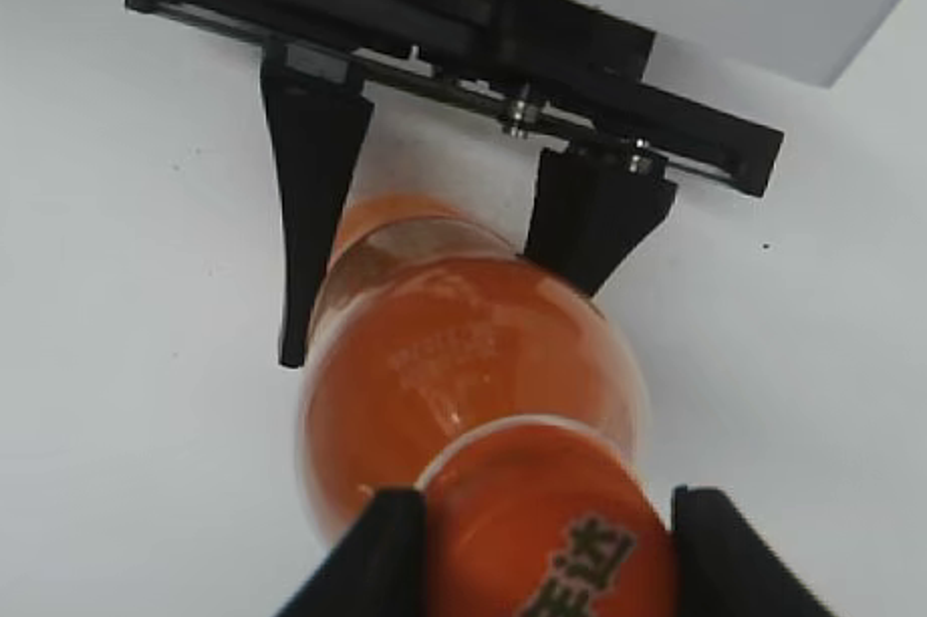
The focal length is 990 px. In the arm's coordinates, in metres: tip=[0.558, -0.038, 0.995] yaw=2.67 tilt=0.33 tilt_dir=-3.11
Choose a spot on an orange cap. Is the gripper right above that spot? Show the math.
Orange cap: at (559, 613)
Where the gripper would land: (551, 572)
Error right in the image ≈ -0.005 m
Error up in the image ≈ 0.004 m
Image right, in the arm's axes = (cos(yaw), sin(yaw)) = (cos(2.67), sin(2.67)) = (-0.891, 0.454)
Image up, in the arm's axes = (-sin(yaw), cos(yaw)) = (-0.454, -0.891)
Move = error right × image right + error up × image up = -0.005 × (-0.891, 0.454) + 0.004 × (-0.454, -0.891) = (0.003, -0.006) m
Target = tip + move = (0.558, -0.038) + (0.003, -0.006) = (0.561, -0.044) m
Length of the move = √(0.003² + (-0.006)²) = 0.007 m
Lined up (within 0.02 m)? 0.007 < 0.02, so yes
